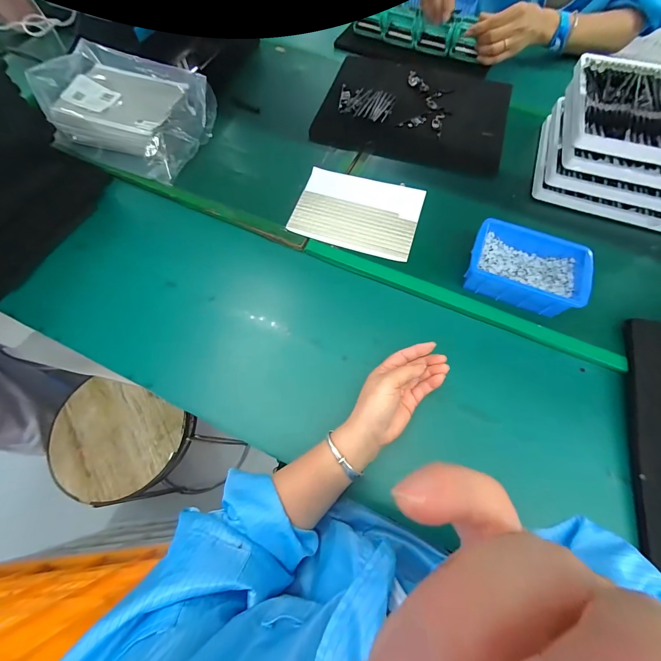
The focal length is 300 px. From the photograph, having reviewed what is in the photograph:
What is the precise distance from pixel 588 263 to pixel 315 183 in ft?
1.37

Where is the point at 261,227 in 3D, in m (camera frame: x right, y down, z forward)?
(-0.111, -0.165, 0.480)

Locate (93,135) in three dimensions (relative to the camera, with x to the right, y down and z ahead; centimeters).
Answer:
(-40.5, -33.3, 51.1)

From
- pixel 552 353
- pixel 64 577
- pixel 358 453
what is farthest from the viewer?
pixel 64 577

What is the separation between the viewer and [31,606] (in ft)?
1.32

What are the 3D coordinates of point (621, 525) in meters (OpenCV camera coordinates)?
(0.336, 0.226, 0.346)

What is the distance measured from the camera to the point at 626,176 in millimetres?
429

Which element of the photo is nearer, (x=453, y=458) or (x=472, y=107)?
(x=453, y=458)

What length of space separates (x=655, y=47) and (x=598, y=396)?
5.192 feet

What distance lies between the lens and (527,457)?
383 mm

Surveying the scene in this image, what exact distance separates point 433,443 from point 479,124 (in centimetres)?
57.2

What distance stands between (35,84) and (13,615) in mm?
794

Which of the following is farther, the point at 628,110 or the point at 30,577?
the point at 30,577

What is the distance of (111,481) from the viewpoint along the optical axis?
597mm

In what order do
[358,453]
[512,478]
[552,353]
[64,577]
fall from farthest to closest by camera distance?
[64,577] > [552,353] > [512,478] > [358,453]

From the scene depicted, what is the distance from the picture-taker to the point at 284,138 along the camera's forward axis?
560mm

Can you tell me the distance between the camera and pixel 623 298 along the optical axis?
18.50 inches

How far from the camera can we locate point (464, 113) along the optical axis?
1.837 ft

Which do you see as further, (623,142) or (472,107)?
(472,107)

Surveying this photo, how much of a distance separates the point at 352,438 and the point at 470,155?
1.744 feet

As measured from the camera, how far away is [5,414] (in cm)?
61.3

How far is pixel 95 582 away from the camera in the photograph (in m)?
0.45

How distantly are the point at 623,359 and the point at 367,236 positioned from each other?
38.8 centimetres
